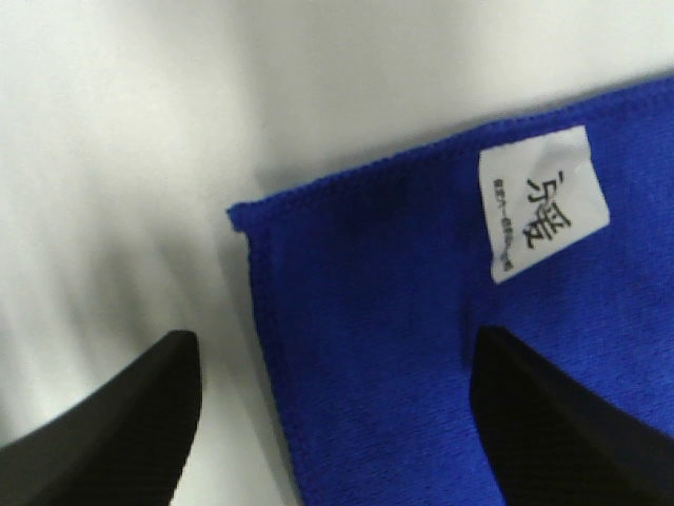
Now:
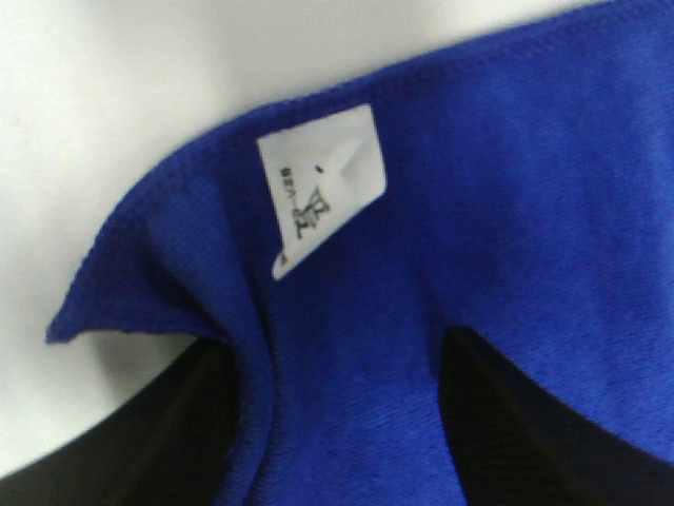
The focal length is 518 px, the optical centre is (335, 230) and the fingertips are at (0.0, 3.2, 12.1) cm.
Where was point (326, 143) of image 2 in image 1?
[541, 159]
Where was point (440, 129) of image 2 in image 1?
[642, 153]
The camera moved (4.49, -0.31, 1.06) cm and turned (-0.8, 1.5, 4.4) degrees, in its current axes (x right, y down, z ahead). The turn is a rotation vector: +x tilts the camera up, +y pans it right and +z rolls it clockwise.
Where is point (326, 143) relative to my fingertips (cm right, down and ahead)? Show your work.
Match in image 1: (541, 159)
Lens distortion: small
Without the rotation = (541, 159) rotated by (0.8, -1.5, -4.4) degrees = (520, 137)
Shift in x = 520 − 326 = 194 px
Pixels from centre = 520 − 335 = 185 px
Depth = (focal length × move right − pixels from centre × move ahead) / shift = (518 × 4.49 − 185 × 1.06) / 194 = (2325.82 − 196.1) / 194 = 2129.72 / 194 = 11.0 cm
Right of the camera = (x − centre x) × depth / focal length = (326 − 335) × 11.0 / 518 = -0.2 cm
Down from the camera = (y − centre y) × depth / focal length = (143 − 230) × 11.0 / 518 = -1.8 cm
Offset = (right, down, depth) − fingertips = (-0.2, -1.8, 11.0) − (0.0, 3.2, 12.1) = (-0.2, -5.0, -1.1) cm
Would the fingertips close on that exact spot? no
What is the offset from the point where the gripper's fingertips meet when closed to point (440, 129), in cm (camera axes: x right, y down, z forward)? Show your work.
Match in image 1: (642, 153)
Lens distortion: small
Without the rotation = (642, 153) rotated by (0.8, -1.5, -4.4) degrees = (618, 124)
Shift in x = 618 − 440 = 178 px
Pixels from centre = 618 − 335 = 283 px
Depth = (focal length × move right − pixels from centre × move ahead) / shift = (518 × 4.49 − 283 × 1.06) / 178 = (2325.82 − 299.98) / 178 = 2025.84 / 178 = 11.4 cm
Right of the camera = (x − centre x) × depth / focal length = (440 − 335) × 11.4 / 518 = 2.3 cm
Down from the camera = (y − centre y) × depth / focal length = (129 − 230) × 11.4 / 518 = -2.2 cm
Offset = (right, down, depth) − fingertips = (2.3, -2.2, 11.4) − (0.0, 3.2, 12.1) = (2.3, -5.4, -0.7) cm
Would the fingertips close on that exact spot? no
